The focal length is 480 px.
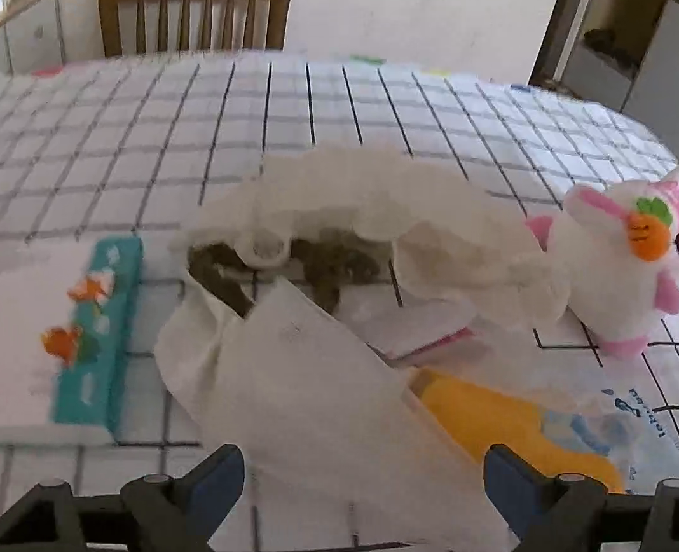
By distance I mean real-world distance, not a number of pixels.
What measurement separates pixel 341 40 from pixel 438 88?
0.765 metres

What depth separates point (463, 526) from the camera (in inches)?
6.41

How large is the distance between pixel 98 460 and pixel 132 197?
0.601 ft

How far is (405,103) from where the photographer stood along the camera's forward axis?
0.436m

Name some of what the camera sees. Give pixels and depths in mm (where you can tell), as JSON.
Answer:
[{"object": "checked table", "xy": [116, 131], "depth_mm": 354}, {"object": "white plush rabbit", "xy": [624, 271], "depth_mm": 209}, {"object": "white cloth", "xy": [306, 386]}]

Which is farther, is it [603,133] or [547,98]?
[547,98]

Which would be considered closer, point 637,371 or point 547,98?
point 637,371

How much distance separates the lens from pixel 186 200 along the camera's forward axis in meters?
0.297

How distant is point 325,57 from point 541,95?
0.267 m

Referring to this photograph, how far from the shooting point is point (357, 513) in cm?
17.1

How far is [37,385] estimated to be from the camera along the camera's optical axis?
0.168 m

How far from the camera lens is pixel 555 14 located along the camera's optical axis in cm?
251.3

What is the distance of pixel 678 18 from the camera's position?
1.674 m

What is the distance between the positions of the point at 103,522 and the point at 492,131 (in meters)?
0.437

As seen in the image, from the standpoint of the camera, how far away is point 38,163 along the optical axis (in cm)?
31.9

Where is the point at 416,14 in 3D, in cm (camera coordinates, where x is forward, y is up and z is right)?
(108.6, 68.2, 18.5)

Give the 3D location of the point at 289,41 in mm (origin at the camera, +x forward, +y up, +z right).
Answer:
(1100, 598, -130)

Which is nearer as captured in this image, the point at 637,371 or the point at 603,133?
the point at 637,371
